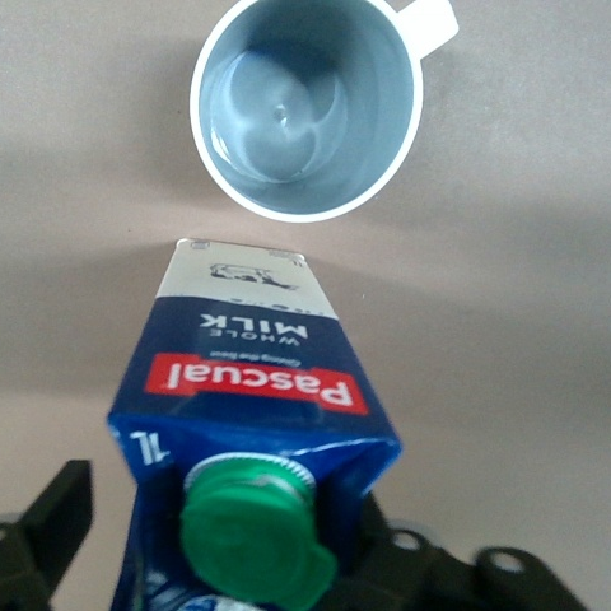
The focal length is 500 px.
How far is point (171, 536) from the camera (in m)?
0.12
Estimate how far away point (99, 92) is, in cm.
25.6
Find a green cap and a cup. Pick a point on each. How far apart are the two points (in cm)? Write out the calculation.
Green cap: at (250, 544), depth ≈ 10.8 cm
Cup: at (307, 89), depth ≈ 25.6 cm
Gap across the image ≈ 17.0 cm
Depth gap = 25.6 - 10.8 = 14.8 cm
Total distance = sqrt(gap across the image^2 + depth gap^2) = sqrt(17.0^2 + 14.8^2) = 22.5 cm
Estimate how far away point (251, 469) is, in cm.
10.9
